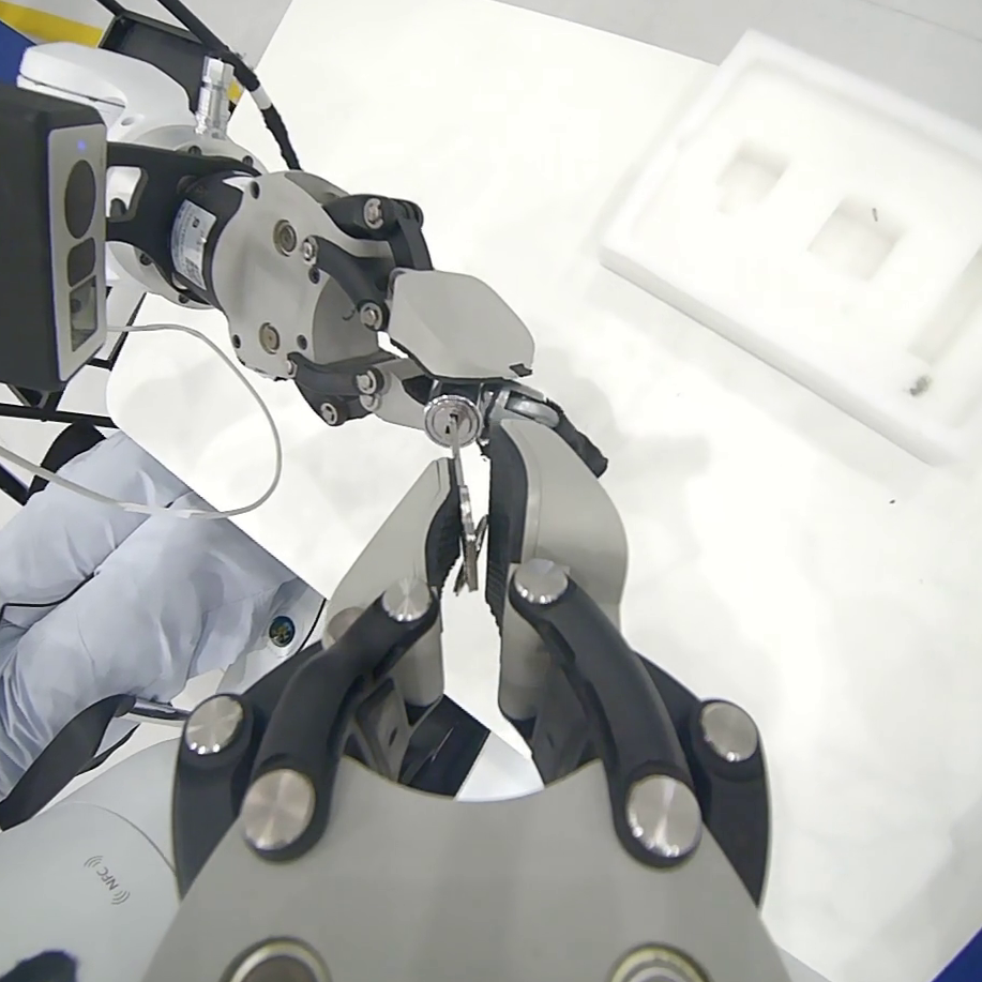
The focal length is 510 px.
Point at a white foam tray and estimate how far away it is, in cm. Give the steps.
Location: (856, 238)
Edges: (781, 368), (937, 113)
Apparent size = √((937 − 781)² + (368 − 113)²) = 299 px
Physical size ≈ 21.9 cm
Distance = focal length × physical size / apparent size = 510 × 21.9 / 299 = 37.4 cm
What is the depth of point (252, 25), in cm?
142.3
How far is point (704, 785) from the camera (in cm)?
6.4
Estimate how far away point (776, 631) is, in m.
0.39
